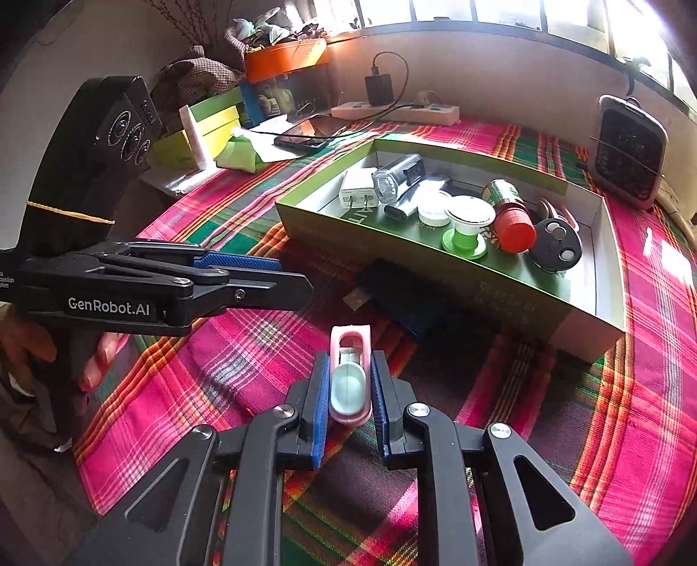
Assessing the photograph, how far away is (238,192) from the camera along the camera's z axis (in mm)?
315

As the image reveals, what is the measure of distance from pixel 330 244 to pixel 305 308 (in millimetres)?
49

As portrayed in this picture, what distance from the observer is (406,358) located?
0.441 feet

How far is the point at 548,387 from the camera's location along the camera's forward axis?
0.104 meters

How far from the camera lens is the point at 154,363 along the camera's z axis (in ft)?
0.519

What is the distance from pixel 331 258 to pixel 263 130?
309mm

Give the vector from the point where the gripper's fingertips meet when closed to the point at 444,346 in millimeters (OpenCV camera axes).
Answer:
(51, -8, 5)

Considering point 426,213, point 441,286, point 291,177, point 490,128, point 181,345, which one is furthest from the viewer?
point 490,128

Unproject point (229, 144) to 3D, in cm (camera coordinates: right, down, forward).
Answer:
(-17.2, -21.8, 32.4)

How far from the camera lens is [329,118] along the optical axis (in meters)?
0.423

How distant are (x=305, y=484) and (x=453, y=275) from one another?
128 mm

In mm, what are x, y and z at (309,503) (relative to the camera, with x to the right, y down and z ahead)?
(-17, 96, 93)

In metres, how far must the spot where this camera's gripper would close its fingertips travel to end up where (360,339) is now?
0.019

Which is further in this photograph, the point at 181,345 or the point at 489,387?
the point at 181,345

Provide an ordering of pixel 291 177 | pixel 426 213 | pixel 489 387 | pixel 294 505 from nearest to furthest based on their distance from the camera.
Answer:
pixel 294 505 < pixel 489 387 < pixel 426 213 < pixel 291 177

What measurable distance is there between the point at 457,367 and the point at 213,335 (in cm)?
15.4

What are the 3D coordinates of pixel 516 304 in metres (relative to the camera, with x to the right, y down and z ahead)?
(0.087, 0.006, 0.117)

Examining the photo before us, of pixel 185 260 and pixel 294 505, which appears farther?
pixel 185 260

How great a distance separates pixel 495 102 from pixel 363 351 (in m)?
0.554

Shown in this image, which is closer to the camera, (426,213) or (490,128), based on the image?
(426,213)

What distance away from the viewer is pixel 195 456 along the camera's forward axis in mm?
53

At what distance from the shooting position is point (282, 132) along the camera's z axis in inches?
14.56

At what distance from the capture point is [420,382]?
0.125 metres

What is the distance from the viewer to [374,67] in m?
0.388

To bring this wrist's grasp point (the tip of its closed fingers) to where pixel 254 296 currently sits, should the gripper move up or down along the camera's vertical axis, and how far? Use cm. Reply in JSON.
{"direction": "up", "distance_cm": 3.5}

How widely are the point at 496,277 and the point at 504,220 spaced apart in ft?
0.205

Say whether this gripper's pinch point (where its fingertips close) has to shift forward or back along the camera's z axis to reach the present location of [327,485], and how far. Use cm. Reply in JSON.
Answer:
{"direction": "back", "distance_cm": 3.2}
